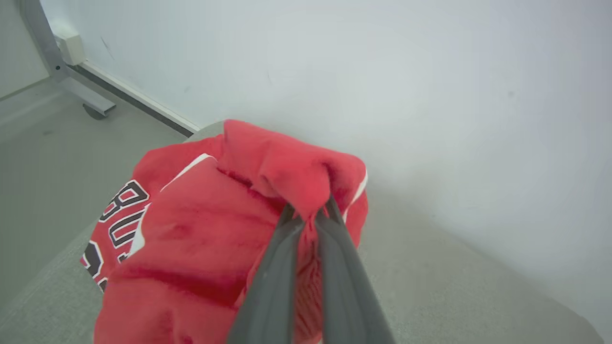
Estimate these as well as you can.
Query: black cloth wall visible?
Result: nope
